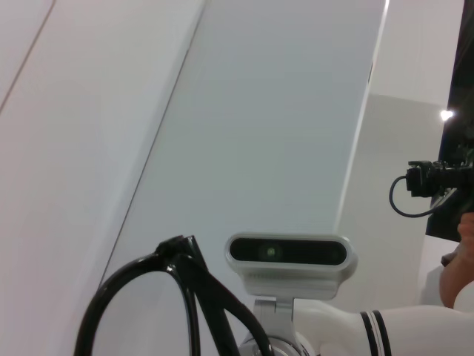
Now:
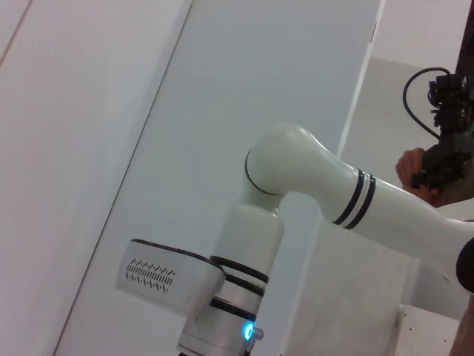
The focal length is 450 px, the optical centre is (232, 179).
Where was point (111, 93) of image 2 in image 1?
[109, 140]
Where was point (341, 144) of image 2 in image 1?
[345, 183]
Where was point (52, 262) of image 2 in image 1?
[49, 319]
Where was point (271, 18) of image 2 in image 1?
[268, 60]
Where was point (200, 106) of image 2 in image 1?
[199, 149]
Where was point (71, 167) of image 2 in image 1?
[69, 219]
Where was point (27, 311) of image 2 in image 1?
out of view
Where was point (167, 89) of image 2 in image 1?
[165, 133]
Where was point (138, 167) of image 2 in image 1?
[137, 213]
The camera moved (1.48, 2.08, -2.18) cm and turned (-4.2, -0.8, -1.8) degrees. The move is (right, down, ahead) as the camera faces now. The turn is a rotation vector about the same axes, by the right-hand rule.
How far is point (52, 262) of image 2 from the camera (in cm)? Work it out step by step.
Same point in image 1: (49, 319)
Lens distortion: small
With the camera's turn undone = (49, 319) rotated by (4.2, 0.8, 1.8) degrees = (56, 277)
Disparity in y = 277 - 262 = 15 px
Pixels from centre = 277 - 179 = 98 px
Depth = (focal length * move down - pixels from centre * move ahead) / disparity = (450 * 2.08 - 98 * (-2.18)) / 15 = (936 - (-213.64)) / 15 = 1149.64 / 15 = 76.6 cm
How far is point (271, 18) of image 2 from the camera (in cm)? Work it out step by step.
Same point in image 1: (268, 60)
Lens distortion: small
With the camera's turn undone = (268, 60) rotated by (4.2, 0.8, 1.8) degrees = (280, 25)
Disparity in x = 280 - 271 = 9 px, too small to triangulate
Estimated depth ≈ 95.8 cm
